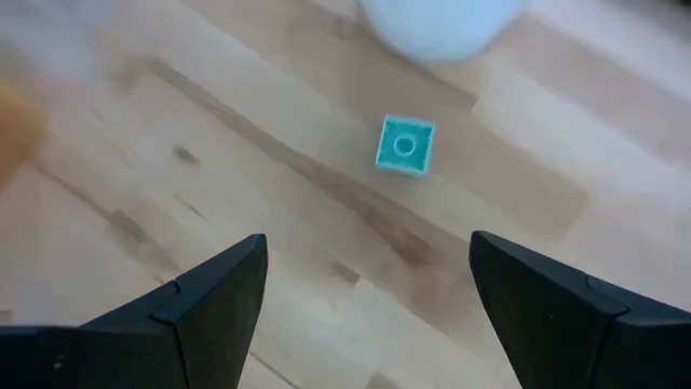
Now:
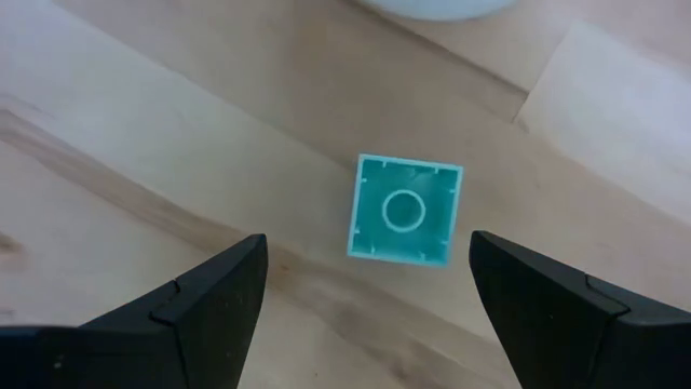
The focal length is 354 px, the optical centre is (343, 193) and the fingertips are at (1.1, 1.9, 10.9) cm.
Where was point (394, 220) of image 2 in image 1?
[400, 150]
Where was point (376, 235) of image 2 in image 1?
[390, 156]
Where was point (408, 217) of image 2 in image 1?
[407, 149]
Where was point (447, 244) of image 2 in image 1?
[425, 163]
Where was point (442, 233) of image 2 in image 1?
[423, 157]
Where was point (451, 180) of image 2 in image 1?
[428, 133]
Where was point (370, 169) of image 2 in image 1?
[389, 125]
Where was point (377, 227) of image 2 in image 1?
[391, 153]
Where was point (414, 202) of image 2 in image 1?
[410, 142]
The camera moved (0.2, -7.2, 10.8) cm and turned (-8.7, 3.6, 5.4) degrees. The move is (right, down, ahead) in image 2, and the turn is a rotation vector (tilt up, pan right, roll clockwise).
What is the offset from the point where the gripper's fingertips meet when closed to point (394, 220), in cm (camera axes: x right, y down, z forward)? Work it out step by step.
Same point in image 1: (400, 150)
Lens distortion: small
With the camera's turn undone = (400, 150) rotated by (8.7, -3.6, -5.4) degrees = (372, 90)
Parallax in y = 90 - 220 = -130 px
Pixels from centre = 90 - 193 = -103 px
Depth = (focal length * move down - pixels from centre * move ahead) / parallax = (354 * (-7.2) - (-103) * 10.8) / (-130) = (-2548.8 - (-1112.4)) / (-130) = -1436.4 / (-130) = 11.0 cm
Right of the camera = (x - centre x) * depth / focal length = (394 - 343) * 11.0 / 354 = 1.6 cm
Down from the camera = (y - centre y) * depth / focal length = (220 - 193) * 11.0 / 354 = 0.8 cm
Offset = (right, down, depth) - fingertips = (1.6, 0.8, 11.0) - (1.1, 1.9, 10.9) = (0.5, -1.1, 0.1) cm
Between the fingers? maybe
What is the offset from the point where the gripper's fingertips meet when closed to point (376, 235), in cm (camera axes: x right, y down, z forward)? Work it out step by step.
Same point in image 1: (390, 156)
Lens distortion: small
With the camera's turn undone = (390, 156) rotated by (8.7, -3.6, -5.4) degrees = (362, 97)
Parallax in y = 97 - 235 = -138 px
Pixels from centre = 97 - 193 = -96 px
Depth = (focal length * move down - pixels from centre * move ahead) / parallax = (354 * (-7.2) - (-96) * 10.8) / (-138) = (-2548.8 - (-1036.8)) / (-138) = -1512 / (-138) = 11.0 cm
Right of the camera = (x - centre x) * depth / focal length = (376 - 343) * 11.0 / 354 = 1.0 cm
Down from the camera = (y - centre y) * depth / focal length = (235 - 193) * 11.0 / 354 = 1.3 cm
Offset = (right, down, depth) - fingertips = (1.0, 1.3, 11.0) - (1.1, 1.9, 10.9) = (-0.1, -0.6, 0.1) cm
Between the fingers? yes
